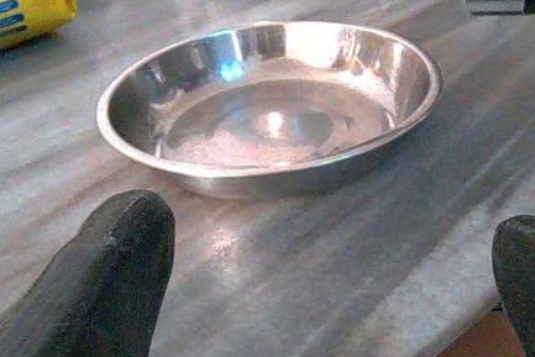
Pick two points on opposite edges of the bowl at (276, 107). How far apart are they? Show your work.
Physical span ≈ 14.3 cm
Edges: (99, 128), (441, 89)
Span in pixels = √((441 − 99)² + (128 − 89)²) = 344 px
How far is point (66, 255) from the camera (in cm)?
7.3
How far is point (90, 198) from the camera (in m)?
0.214
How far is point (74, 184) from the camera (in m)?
0.222
